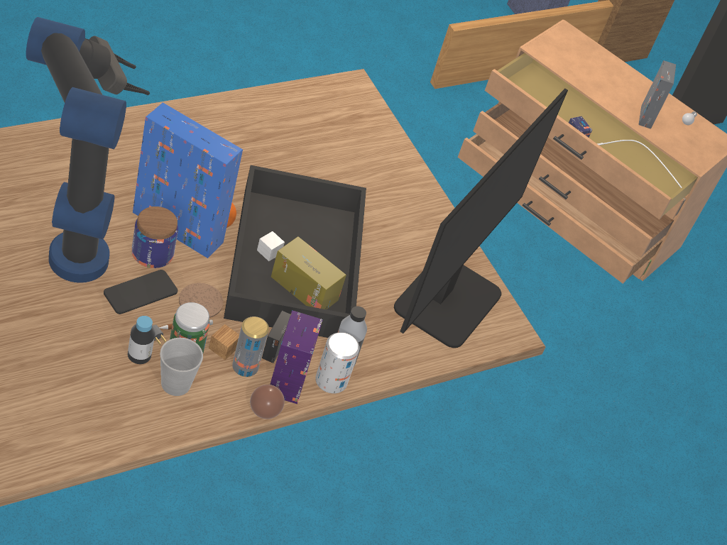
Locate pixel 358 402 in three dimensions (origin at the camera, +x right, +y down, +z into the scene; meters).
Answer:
(-0.011, 0.262, 2.828)

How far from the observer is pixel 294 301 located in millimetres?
2941

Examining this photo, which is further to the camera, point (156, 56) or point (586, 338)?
point (156, 56)

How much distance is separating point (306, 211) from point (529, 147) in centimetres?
55.0

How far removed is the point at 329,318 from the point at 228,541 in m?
0.851

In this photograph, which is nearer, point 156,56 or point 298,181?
point 298,181

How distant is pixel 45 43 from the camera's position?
289.7 cm

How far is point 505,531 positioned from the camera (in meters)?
3.629

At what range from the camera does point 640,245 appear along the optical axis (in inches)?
161.52

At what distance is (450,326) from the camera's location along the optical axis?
298.1cm

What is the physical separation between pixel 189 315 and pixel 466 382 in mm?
1379

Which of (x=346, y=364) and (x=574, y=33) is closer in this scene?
(x=346, y=364)

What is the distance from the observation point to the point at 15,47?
441.8 cm

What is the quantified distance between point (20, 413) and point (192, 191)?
0.572 m

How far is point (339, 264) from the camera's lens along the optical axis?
303.7 cm

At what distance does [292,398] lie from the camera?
276.3 cm

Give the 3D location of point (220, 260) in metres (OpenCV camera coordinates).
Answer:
(-0.303, -0.025, 2.975)
